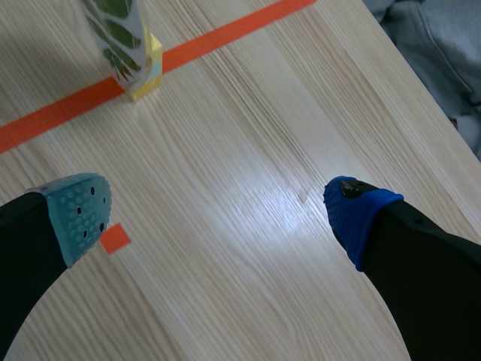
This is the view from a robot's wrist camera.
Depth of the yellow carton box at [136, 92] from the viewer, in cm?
About 26 cm
